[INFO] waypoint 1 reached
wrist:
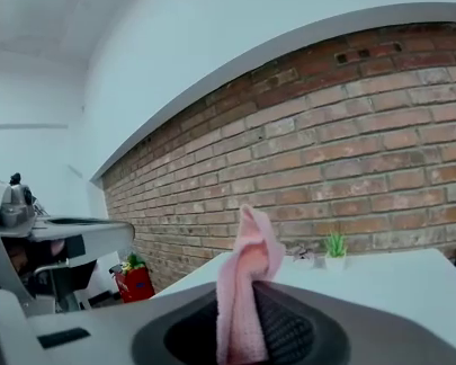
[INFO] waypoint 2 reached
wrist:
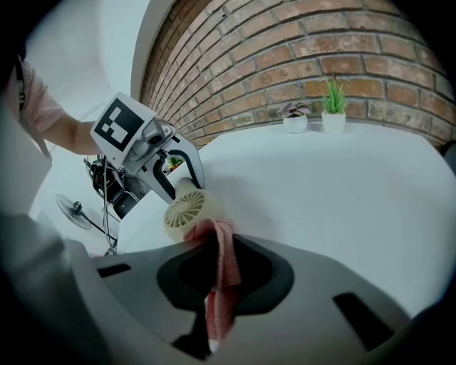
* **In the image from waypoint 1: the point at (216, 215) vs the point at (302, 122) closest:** The point at (302, 122)
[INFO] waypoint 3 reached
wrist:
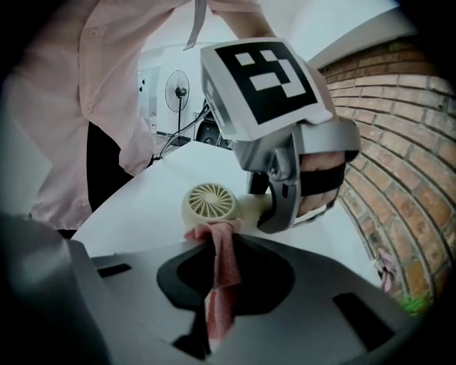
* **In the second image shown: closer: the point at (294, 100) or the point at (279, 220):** The point at (279, 220)
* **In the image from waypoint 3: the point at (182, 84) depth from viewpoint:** 1.431 m
